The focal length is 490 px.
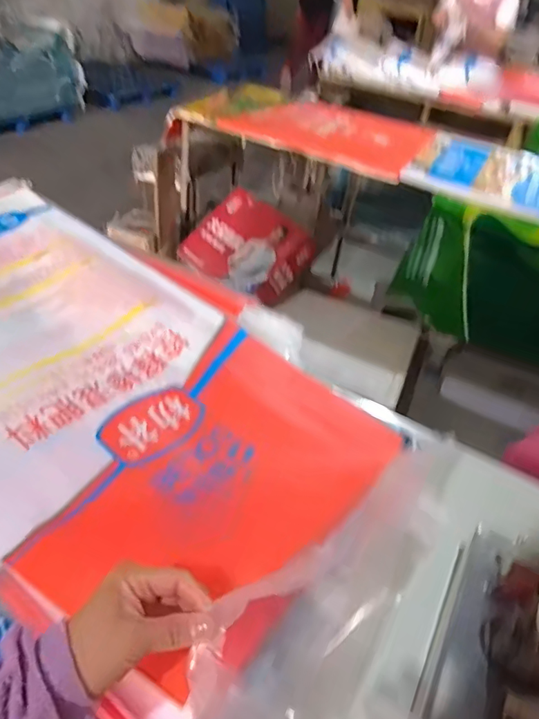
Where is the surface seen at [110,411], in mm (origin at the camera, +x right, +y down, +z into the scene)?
(-196, 65, 602)

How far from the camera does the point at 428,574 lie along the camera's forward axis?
553mm

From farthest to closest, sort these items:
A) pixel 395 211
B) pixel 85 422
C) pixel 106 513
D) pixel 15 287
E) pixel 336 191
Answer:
pixel 395 211 → pixel 336 191 → pixel 15 287 → pixel 85 422 → pixel 106 513

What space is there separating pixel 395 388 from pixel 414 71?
1.746m

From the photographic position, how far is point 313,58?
2.447 metres

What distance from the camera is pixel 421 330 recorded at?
1840 millimetres

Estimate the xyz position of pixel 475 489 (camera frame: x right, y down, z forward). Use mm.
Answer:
(270, 170, 640)

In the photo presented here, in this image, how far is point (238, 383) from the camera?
0.671 m

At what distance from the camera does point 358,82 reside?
7.915 ft

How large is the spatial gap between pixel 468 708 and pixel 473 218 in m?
1.324

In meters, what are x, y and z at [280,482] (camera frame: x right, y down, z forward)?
(0.014, 0.157, 0.624)

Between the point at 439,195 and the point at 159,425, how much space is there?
1.204 meters

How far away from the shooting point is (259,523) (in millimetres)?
585

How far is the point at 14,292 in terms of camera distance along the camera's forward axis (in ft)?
2.407

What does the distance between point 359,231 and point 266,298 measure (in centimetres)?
108.4

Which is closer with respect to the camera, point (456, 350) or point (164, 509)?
point (164, 509)

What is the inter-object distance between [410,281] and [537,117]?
1.243 meters

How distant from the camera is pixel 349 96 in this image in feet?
8.106

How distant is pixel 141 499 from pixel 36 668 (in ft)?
0.805

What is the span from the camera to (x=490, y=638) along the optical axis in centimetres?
45.9

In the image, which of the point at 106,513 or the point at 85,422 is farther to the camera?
the point at 85,422

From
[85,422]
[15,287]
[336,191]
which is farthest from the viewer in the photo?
[336,191]

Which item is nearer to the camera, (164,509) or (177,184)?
(164,509)
